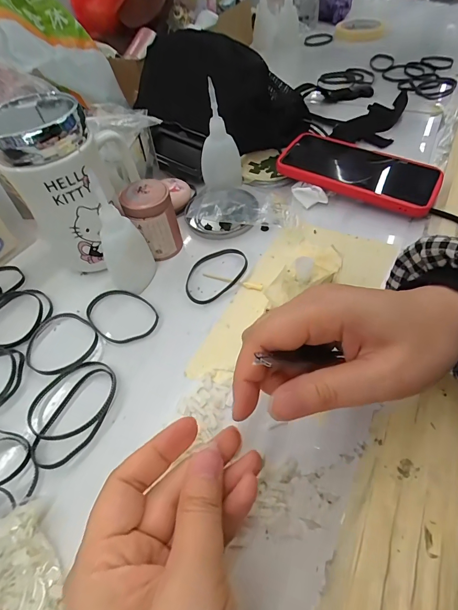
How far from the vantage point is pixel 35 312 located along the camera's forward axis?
0.317 metres

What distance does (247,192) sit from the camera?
0.392 meters

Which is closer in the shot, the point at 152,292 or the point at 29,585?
the point at 29,585

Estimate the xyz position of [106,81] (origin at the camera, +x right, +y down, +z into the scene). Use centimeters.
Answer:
(-15.3, -27.9, 43.5)

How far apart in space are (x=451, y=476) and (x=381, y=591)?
7.8cm

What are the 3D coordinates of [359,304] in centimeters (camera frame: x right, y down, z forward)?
(6.4, 0.0, 16.9)

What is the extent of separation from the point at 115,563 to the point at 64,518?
9.9 cm

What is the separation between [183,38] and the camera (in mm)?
424

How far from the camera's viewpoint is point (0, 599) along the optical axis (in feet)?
0.625

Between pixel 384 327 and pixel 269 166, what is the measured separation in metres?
0.326

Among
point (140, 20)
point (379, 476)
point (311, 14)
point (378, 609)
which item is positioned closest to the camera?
point (378, 609)

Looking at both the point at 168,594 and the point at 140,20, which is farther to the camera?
the point at 140,20

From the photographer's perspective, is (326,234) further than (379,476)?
Yes

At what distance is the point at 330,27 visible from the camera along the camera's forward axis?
0.755 m

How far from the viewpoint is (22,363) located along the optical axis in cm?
28.8

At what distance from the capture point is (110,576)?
0.137 metres

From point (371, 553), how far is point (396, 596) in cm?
1.9

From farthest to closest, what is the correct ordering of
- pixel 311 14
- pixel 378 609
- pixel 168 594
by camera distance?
pixel 311 14
pixel 378 609
pixel 168 594

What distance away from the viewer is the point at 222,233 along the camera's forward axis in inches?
14.29

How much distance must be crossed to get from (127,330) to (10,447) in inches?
4.42

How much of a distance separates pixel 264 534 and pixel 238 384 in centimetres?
9.5

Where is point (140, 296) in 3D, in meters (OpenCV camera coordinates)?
(-0.080, -0.007, 0.321)

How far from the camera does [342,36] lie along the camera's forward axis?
0.715m
